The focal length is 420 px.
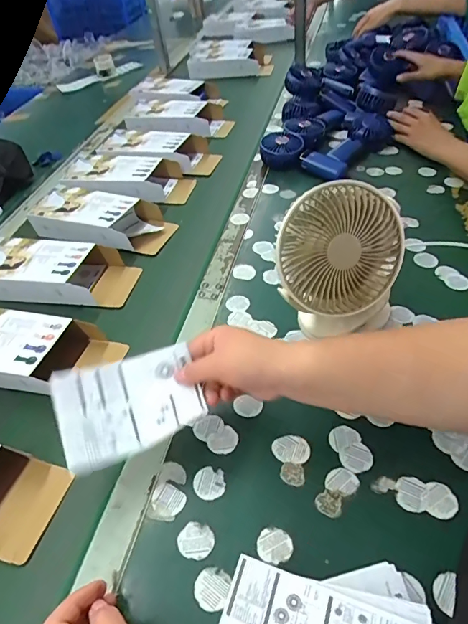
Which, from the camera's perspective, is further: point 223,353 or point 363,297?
point 363,297

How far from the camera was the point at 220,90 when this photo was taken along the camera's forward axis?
3.471 feet

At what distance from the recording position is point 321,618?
309mm

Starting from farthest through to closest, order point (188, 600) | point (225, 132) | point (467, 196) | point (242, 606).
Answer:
1. point (225, 132)
2. point (467, 196)
3. point (188, 600)
4. point (242, 606)

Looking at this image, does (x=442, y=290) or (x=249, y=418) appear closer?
(x=249, y=418)

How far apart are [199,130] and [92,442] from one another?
0.723m

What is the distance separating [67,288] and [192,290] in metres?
0.176

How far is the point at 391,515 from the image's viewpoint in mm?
397

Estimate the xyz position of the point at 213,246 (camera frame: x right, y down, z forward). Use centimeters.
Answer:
(-3.3, -10.7, 67.4)

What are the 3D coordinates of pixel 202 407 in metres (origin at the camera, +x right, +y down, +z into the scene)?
(-0.031, 0.091, 0.399)

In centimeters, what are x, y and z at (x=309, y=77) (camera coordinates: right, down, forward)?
(15.9, -49.2, 87.2)

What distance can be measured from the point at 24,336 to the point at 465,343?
0.487 metres

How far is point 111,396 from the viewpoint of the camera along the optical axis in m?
0.409

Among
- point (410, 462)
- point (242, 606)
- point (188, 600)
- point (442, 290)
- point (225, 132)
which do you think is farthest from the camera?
point (225, 132)

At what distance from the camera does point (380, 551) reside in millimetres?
376

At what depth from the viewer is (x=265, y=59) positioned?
112.0 centimetres

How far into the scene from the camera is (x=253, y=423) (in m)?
0.468

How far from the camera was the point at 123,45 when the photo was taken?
1.322 metres

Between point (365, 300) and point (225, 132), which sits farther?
point (225, 132)

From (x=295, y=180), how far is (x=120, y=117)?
478 mm

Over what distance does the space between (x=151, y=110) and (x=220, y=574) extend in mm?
898

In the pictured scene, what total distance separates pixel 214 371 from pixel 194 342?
0.143 feet

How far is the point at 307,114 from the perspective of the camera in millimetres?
884
